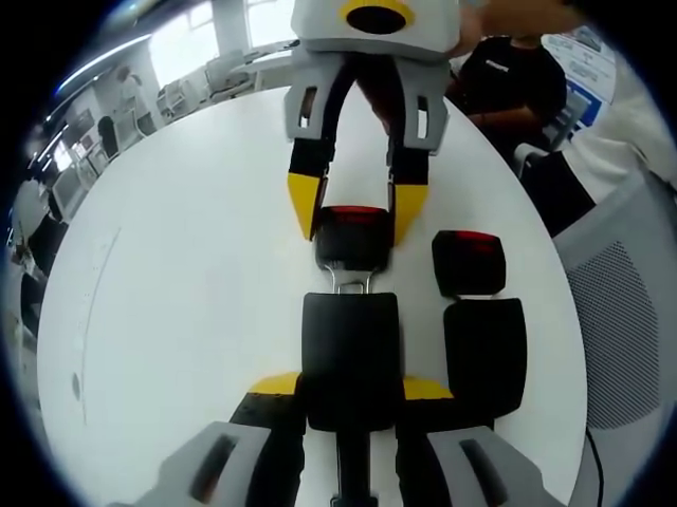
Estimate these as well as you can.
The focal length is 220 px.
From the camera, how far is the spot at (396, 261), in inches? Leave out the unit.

6.3

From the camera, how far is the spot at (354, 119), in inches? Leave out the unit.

10.8

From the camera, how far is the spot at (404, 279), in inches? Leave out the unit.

6.1

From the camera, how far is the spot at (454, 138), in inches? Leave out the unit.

10.3

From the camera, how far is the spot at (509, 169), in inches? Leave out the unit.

9.3

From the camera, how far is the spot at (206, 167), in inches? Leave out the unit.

8.9

